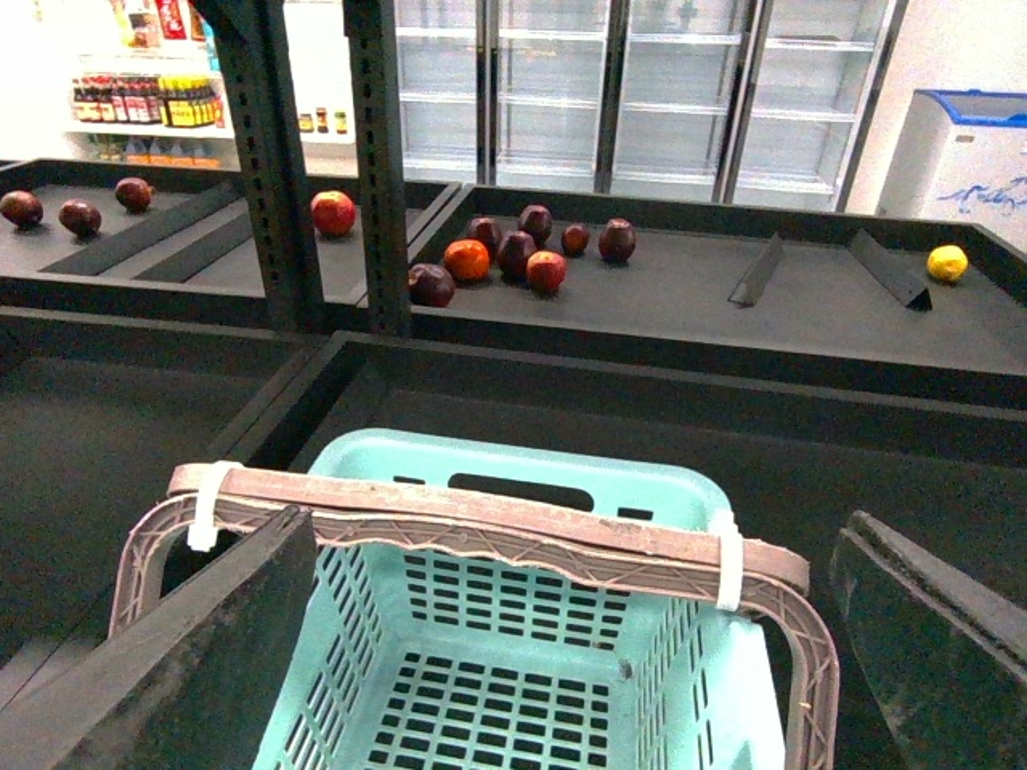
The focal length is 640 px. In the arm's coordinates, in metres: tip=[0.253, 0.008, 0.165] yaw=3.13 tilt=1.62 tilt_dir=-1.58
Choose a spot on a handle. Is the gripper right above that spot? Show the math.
Handle: pixel (483, 520)
Going straight down, the gripper lands: below the image
Offset right in the image ≈ -0.018 m
Offset up in the image ≈ 0.130 m
Image right, in the arm's axes = (cos(yaw), sin(yaw)) = (cos(3.13), sin(3.13)) = (-1.000, 0.012)
Image up, in the arm's axes = (-sin(yaw), cos(yaw)) = (-0.012, -1.000)
Move = offset right * image right + offset up * image up = -0.018 * (-1.000, 0.012) + 0.130 * (-0.012, -1.000) = (0.016, -0.130) m
New position = tip + move = (0.253, 0.008) + (0.016, -0.130) = (0.269, -0.122) m
Length of the move = sqrt(0.016^2 + (-0.130)^2) = 0.131 m
Lined up (within 0.02 m)? 0.131 >= 0.02, so no
